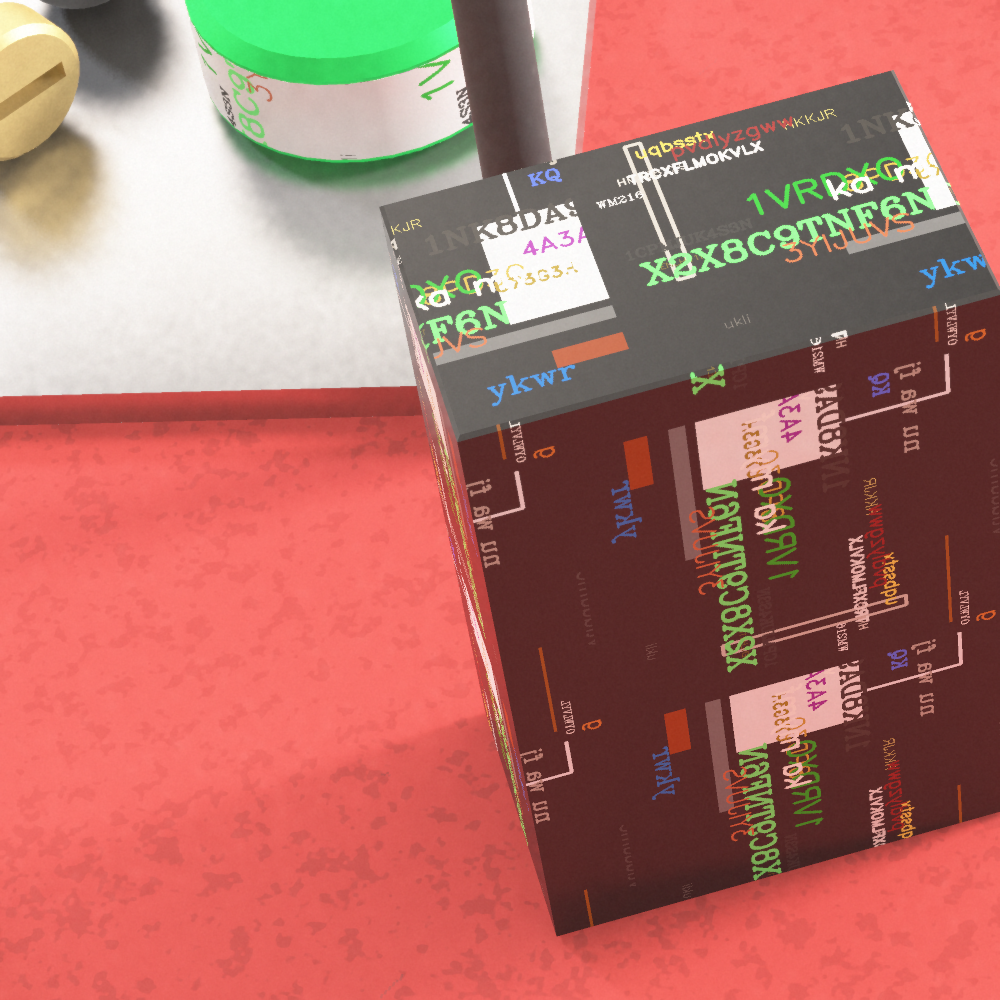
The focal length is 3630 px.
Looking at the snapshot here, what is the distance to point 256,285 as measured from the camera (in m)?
0.875

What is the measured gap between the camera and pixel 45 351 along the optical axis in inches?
34.24

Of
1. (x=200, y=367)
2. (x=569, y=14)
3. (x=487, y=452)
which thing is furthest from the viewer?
(x=569, y=14)

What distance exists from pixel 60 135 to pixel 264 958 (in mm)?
254

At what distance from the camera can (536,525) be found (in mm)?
658

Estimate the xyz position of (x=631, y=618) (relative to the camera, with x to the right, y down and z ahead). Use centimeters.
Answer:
(2.5, 2.2, 68.4)

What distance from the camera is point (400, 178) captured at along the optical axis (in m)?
0.893

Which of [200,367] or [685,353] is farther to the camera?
[200,367]

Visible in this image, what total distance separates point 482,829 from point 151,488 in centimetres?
13.1

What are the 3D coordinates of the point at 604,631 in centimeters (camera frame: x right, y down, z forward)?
(2.0, 2.5, 68.5)

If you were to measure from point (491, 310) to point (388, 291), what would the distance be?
0.705 feet

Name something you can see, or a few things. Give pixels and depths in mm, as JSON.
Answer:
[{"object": "box", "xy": [719, 491], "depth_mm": 663}]

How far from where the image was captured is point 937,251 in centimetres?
65.1

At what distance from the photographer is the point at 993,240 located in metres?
0.869

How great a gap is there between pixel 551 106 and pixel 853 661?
0.239 m

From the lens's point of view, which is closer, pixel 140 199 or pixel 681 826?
pixel 681 826

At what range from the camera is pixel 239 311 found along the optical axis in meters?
0.870

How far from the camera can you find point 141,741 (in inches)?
31.56
